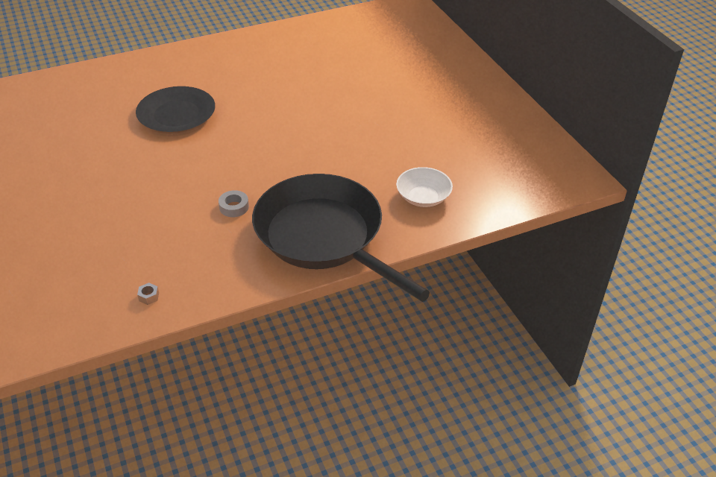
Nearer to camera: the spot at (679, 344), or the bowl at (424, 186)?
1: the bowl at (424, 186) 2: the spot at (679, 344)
1
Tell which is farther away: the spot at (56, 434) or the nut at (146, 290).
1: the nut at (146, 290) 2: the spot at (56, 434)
2
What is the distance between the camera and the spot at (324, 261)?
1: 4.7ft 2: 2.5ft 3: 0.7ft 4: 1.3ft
1
